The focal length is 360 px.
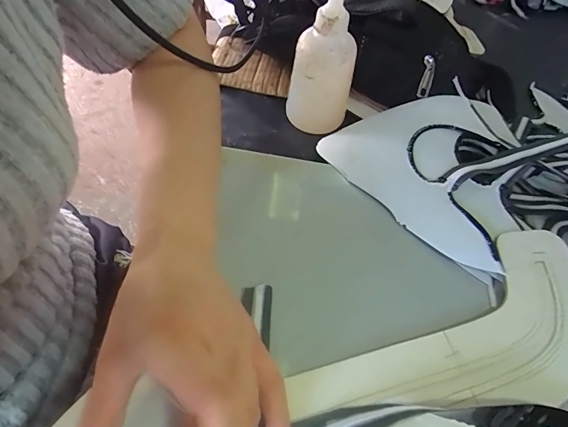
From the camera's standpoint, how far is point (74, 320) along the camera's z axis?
303 millimetres

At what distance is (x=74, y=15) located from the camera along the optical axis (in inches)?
9.15

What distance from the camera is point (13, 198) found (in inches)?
6.45

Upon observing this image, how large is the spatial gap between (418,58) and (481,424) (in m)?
0.343

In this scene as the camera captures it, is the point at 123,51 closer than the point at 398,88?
Yes

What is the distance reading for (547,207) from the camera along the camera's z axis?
352mm

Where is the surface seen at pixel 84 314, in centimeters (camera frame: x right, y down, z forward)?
(-17.4, 8.8, 31.7)

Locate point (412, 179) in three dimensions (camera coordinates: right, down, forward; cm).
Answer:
(11.8, -3.1, 32.1)

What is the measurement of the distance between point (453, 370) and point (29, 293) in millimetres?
287

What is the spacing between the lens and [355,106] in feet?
1.367

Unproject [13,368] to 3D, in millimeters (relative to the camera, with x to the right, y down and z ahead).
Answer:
(-176, 100, 237)

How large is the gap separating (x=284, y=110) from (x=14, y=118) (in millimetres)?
283

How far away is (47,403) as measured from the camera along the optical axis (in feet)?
0.918

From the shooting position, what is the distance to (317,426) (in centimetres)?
20.3

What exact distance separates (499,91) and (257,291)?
1.410 feet

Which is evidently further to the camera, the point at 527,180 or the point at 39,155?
the point at 527,180

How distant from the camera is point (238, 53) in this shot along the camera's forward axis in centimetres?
47.4

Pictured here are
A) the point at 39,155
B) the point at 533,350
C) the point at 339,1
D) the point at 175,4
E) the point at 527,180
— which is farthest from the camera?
the point at 527,180

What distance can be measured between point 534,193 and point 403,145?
148 millimetres

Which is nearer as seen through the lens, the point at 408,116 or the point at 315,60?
the point at 315,60

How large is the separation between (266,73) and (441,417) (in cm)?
40.0

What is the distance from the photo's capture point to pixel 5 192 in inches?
6.30

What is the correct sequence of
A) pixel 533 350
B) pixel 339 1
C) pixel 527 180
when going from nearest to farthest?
1. pixel 533 350
2. pixel 339 1
3. pixel 527 180
